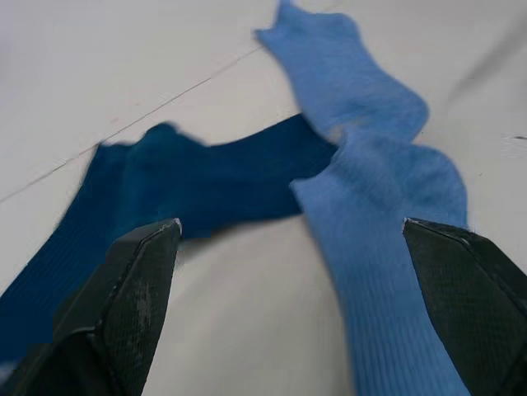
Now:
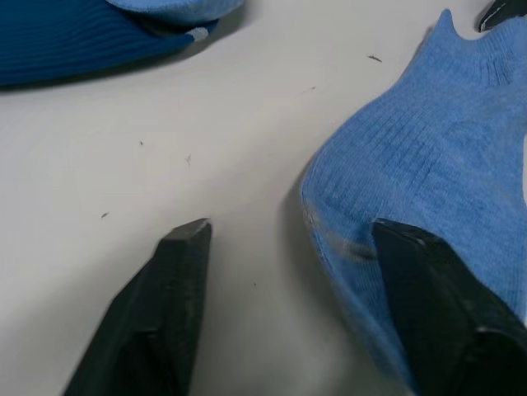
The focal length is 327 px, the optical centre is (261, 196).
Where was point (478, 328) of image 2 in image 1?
on the gripper
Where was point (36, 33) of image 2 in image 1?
[300, 168]
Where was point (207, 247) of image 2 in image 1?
on the gripper
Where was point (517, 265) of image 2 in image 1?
out of view
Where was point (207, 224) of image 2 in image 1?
on the gripper
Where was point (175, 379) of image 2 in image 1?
on the gripper
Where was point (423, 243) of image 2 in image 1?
on the gripper
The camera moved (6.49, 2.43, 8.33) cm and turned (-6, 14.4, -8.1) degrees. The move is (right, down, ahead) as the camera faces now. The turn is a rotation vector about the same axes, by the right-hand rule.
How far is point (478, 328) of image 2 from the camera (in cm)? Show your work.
Same point in image 1: it moves with the camera, so can't triangulate
Estimated depth ≈ 5.6 cm
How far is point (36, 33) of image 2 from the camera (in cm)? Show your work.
Same point in image 1: (300, 168)
Lens distortion: small
With the camera's turn undone = (300, 168) rotated by (6, -14.4, 8.1) degrees = (224, 133)
Parallax in x = 224 − 36 = 188 px
Pixels from centre = 224 − 261 = -37 px
Depth = (focal length × move right − pixels from centre × move ahead) / parallax = (327 × 6.49 − (-37) × 8.33) / 188 = (2122.23 − (-308.21)) / 188 = 2430.44 / 188 = 12.9 cm
